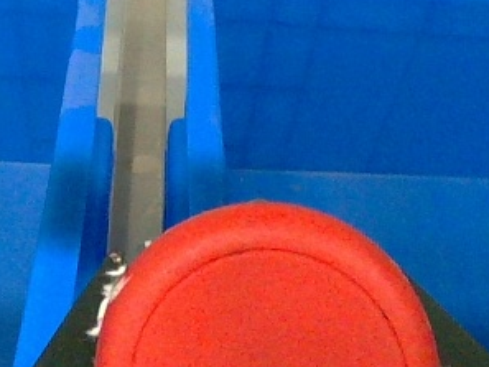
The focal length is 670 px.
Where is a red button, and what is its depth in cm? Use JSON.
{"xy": [267, 357], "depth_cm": 6.8}
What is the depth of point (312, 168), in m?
0.479
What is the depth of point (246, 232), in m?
0.070
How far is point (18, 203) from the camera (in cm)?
44.3
